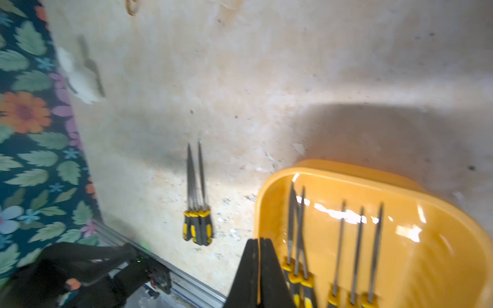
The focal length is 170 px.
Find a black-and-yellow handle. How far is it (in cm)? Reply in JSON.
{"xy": [204, 214], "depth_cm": 30.2}
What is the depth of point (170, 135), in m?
0.316
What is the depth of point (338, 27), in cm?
16.4
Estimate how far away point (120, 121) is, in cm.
39.3
